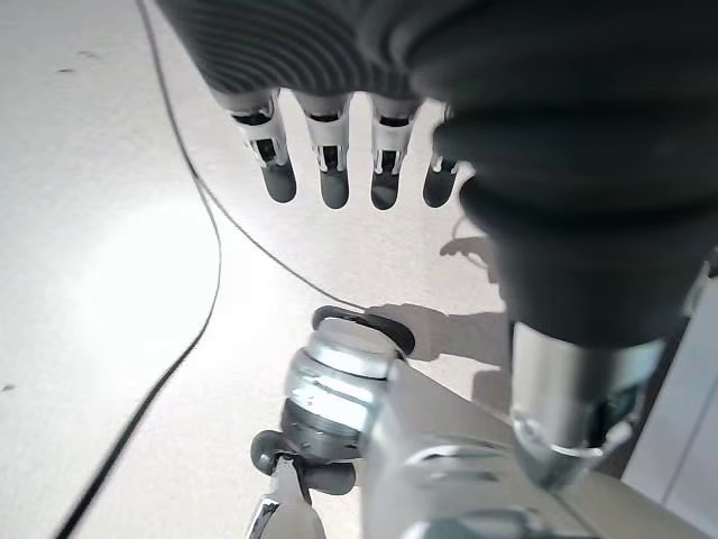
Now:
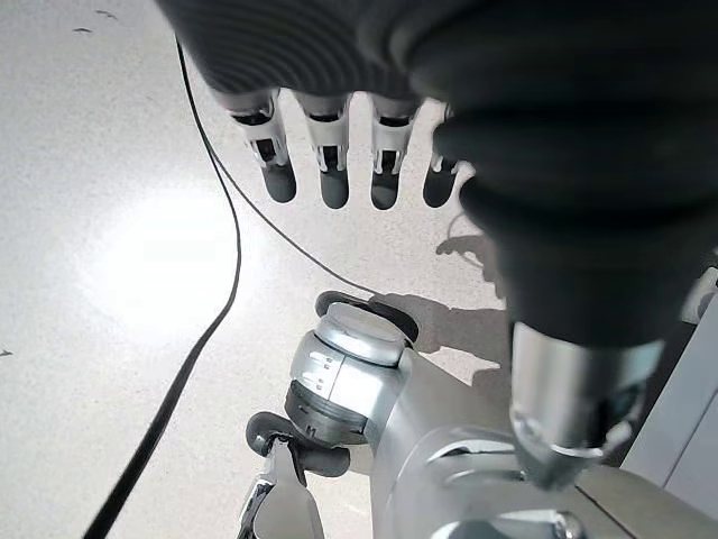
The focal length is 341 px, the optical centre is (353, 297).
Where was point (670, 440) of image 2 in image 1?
[675, 436]
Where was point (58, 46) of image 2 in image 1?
[45, 87]
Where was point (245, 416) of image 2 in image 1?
[247, 436]
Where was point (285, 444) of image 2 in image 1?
[290, 462]
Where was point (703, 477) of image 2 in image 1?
[710, 472]
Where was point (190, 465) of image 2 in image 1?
[195, 489]
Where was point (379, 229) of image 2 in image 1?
[370, 242]
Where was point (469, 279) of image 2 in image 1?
[463, 286]
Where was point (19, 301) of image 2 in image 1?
[19, 336]
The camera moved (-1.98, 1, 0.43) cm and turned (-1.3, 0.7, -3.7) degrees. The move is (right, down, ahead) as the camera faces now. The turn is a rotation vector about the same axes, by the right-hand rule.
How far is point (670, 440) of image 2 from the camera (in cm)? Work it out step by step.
Same point in image 1: (675, 436)
Lens distortion: small
Corrected for the turn = (675, 436) rotated by (1.3, -0.7, 3.7) degrees = (655, 445)
Shift in x = 655 - 670 = -15 px
Pixels from centre = 655 - 353 = 302 px
Depth = (focal length * move right - pixels from centre * move ahead) / shift = (341 * (-1.98) - 302 * 0.43) / (-15) = (-675.18 - 129.86) / (-15) = -805.04 / (-15) = 53.7 cm
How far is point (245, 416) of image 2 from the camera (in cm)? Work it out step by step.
Same point in image 1: (247, 436)
Lens distortion: small
Corrected for the turn = (247, 436) rotated by (1.3, -0.7, 3.7) degrees = (235, 420)
Shift in x = 235 - 245 = -10 px
Pixels from centre = 235 - 353 = -118 px
Depth = (focal length * move right - pixels from centre * move ahead) / shift = (341 * (-1.98) - (-118) * 0.43) / (-10) = (-675.18 - (-50.74)) / (-10) = -624.44 / (-10) = 62.4 cm
